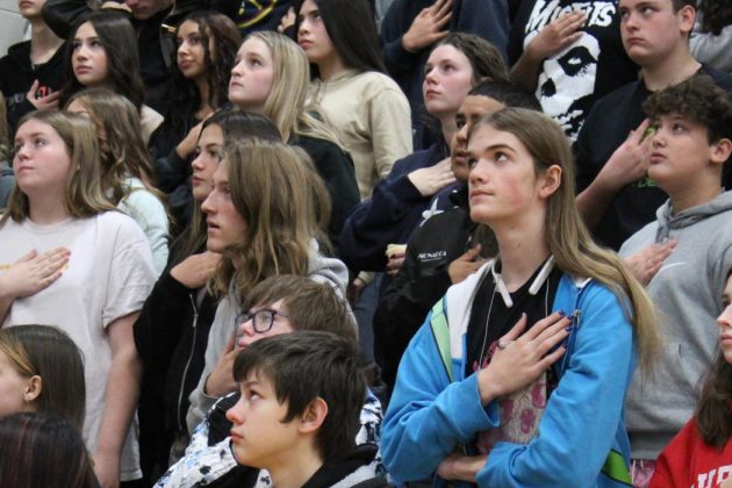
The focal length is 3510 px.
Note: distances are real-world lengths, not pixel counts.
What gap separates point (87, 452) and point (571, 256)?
1.09m

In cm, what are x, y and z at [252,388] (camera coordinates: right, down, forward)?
(-21, 27, 654)

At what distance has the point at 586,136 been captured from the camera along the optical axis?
10.9 meters

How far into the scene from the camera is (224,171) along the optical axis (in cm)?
896

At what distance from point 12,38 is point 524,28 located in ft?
15.0

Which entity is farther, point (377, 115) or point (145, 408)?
point (377, 115)

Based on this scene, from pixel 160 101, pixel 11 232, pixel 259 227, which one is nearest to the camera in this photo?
pixel 259 227

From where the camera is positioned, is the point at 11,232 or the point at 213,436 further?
the point at 11,232

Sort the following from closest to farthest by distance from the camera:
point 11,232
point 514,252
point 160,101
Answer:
point 514,252, point 11,232, point 160,101

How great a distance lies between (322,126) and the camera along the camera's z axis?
11.4 meters

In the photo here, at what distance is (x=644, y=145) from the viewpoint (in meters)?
9.55

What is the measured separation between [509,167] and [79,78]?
6088mm

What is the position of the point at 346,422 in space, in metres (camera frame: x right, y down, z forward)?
(-0.04, 0.34, 6.60)

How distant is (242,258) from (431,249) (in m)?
0.70

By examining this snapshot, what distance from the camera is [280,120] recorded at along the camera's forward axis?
11312mm

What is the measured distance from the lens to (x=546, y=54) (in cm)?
1234

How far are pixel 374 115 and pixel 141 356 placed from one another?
256cm

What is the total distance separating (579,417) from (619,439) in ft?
1.35

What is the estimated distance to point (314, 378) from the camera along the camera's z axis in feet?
21.4

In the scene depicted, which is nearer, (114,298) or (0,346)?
(0,346)

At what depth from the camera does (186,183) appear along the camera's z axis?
1243 centimetres

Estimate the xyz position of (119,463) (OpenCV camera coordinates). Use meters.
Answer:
(-0.68, 0.60, 9.61)

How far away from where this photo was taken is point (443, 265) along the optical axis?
9260 mm
